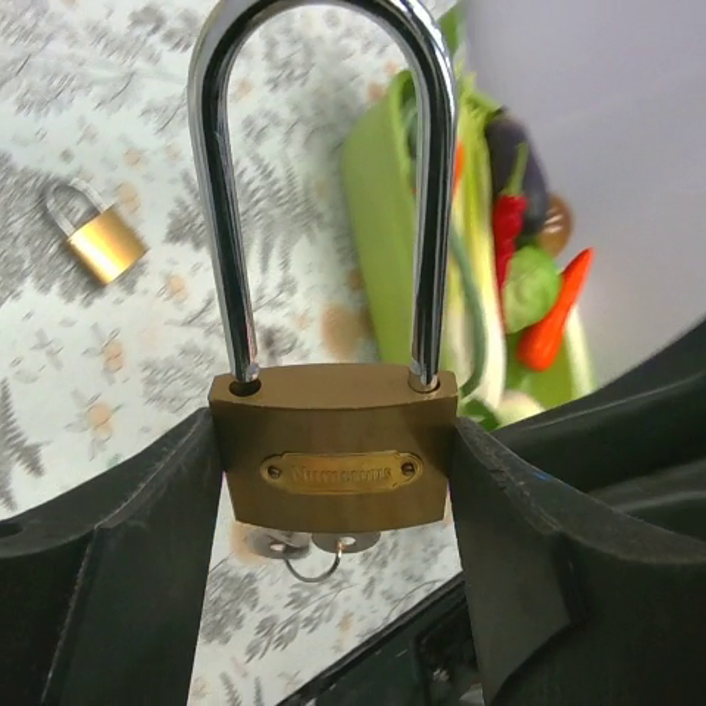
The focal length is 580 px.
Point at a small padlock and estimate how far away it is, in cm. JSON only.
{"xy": [100, 243], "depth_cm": 30.7}
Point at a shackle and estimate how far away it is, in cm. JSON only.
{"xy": [324, 177], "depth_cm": 48.8}
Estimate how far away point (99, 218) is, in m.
0.309
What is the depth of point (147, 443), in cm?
32.3
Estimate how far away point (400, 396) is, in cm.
12.9
